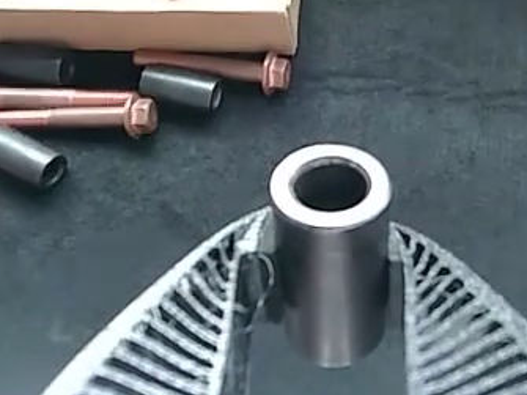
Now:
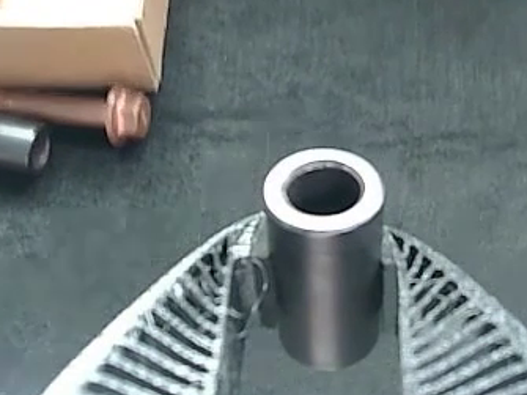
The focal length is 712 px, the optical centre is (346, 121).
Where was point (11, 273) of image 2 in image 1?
[200, 180]
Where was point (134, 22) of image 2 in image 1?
[285, 8]
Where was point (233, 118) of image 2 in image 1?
[349, 77]
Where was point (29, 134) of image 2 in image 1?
[209, 87]
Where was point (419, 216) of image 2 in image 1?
[486, 152]
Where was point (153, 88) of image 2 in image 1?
[292, 53]
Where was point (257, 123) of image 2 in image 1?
[366, 81]
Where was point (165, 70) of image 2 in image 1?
[300, 39]
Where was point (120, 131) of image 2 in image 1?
[271, 84]
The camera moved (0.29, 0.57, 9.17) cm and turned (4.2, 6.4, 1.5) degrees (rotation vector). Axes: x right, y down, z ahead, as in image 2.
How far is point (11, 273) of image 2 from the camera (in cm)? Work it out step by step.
Same point in image 1: (200, 180)
Lens distortion: small
Corrected for the turn = (200, 180) rotated by (-4.2, -6.4, -1.5) degrees = (115, 241)
Parallax in x = 115 - 11 = 104 px
Pixels from centre = 115 - 346 = -231 px
Depth = (focal length * move right - pixels from centre * move ahead) / parallax = (712 * 0.29 - (-231) * 9.17) / 104 = (206.48 - (-2118.27)) / 104 = 2324.75 / 104 = 22.4 cm
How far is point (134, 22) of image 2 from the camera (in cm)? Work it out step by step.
Same point in image 1: (285, 8)
Lens distortion: small
Corrected for the turn = (285, 8) rotated by (-4.2, -6.4, -1.5) degrees = (202, 62)
Parallax in x = 202 - 134 = 68 px
Pixels from centre = 202 - 346 = -144 px
Depth = (focal length * move right - pixels from centre * move ahead) / parallax = (712 * 0.29 - (-144) * 9.17) / 68 = (206.48 - (-1320.48)) / 68 = 1526.96 / 68 = 22.5 cm
